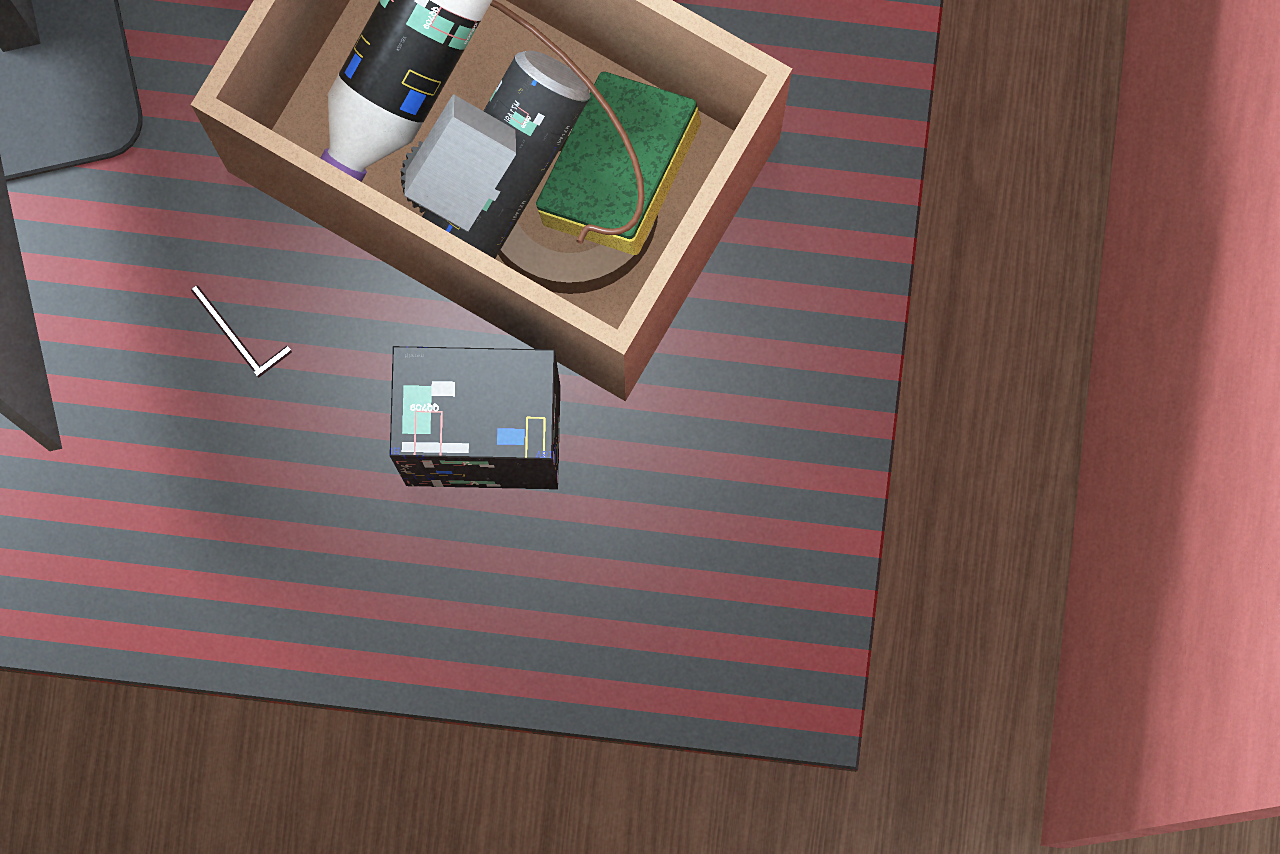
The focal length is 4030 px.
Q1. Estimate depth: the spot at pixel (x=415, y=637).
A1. 2.59 m

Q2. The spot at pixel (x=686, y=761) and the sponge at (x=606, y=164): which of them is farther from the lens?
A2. the spot at pixel (x=686, y=761)

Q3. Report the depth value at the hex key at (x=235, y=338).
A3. 2.61 m

